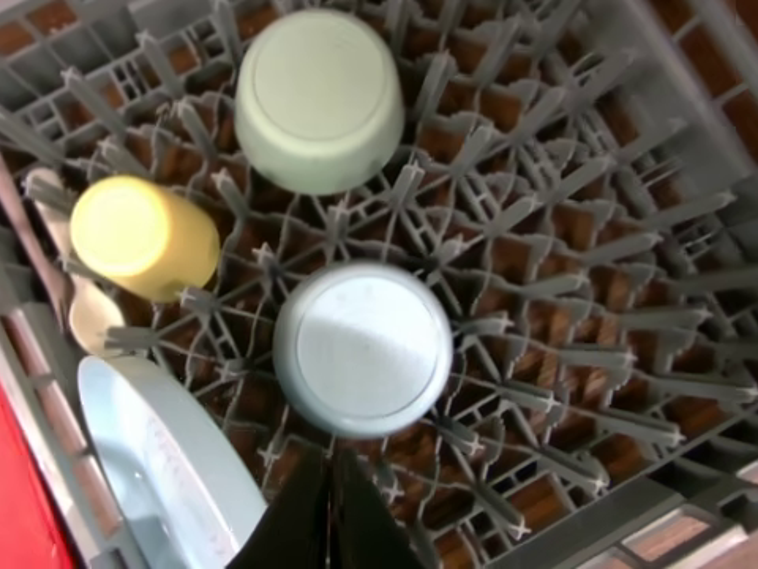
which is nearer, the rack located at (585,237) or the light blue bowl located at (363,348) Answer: The light blue bowl, by the look of it.
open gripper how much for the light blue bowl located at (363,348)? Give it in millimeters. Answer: Maybe 102 millimeters.
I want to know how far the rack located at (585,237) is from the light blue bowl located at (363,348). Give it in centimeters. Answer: roughly 20.0 centimeters
